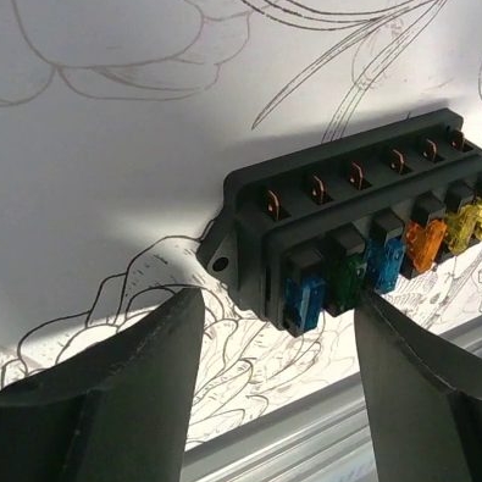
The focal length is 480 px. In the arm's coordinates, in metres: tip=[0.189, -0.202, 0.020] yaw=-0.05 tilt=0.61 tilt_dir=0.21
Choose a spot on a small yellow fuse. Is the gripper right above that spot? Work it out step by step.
Small yellow fuse: at (461, 221)
Spot straight below the gripper: (262, 298)
Error right in the image ≈ 0.065 m
Error up in the image ≈ 0.013 m
Image right, in the arm's axes = (cos(yaw), sin(yaw)) = (cos(-0.05), sin(-0.05)) = (0.999, -0.050)
Image up, in the arm's axes = (-sin(yaw), cos(yaw)) = (0.050, 0.999)
Move = error right · image right + error up · image up = 0.065 · (0.999, -0.050) + 0.013 · (0.050, 0.999) = (0.066, 0.010) m
Goal = tip + move = (0.189, -0.202) + (0.066, 0.010) = (0.255, -0.192) m
Distance to move = √(0.066² + 0.010²) = 0.067 m
Lined up (within 0.02 m)? 0.067 ≥ 0.02, so no
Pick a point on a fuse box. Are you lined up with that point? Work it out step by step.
Fuse box: at (323, 223)
Spot straight below the gripper: (262, 298)
Error right in the image ≈ 0.017 m
Error up in the image ≈ 0.028 m
Image right, in the arm's axes = (cos(yaw), sin(yaw)) = (cos(-0.05), sin(-0.05)) = (0.999, -0.050)
Image up, in the arm's axes = (-sin(yaw), cos(yaw)) = (0.050, 0.999)
Move = error right · image right + error up · image up = 0.017 · (0.999, -0.050) + 0.028 · (0.050, 0.999) = (0.018, 0.027) m
Goal = tip + move = (0.189, -0.202) + (0.018, 0.027) = (0.207, -0.175) m
Distance to move = √(0.018² + 0.027²) = 0.032 m
Lined up (within 0.02 m)? 0.032 ≥ 0.02, so no
